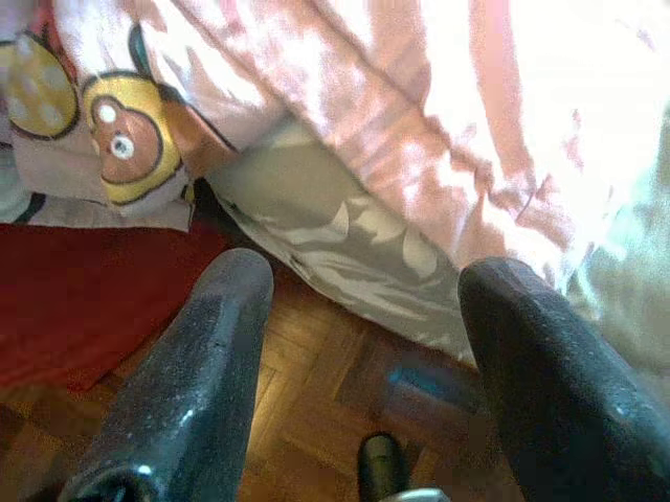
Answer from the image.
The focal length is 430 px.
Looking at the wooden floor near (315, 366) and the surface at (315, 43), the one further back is the wooden floor near (315, 366).
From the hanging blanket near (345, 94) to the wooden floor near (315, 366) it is 50.1 cm.
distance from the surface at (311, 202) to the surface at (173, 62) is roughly 12.0 cm
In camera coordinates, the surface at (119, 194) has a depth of 25.6 cm.
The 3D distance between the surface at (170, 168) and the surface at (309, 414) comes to 50.2 cm.
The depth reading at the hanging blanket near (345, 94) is 25.0 cm.
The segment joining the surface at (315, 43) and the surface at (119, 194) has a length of 14.8 cm.
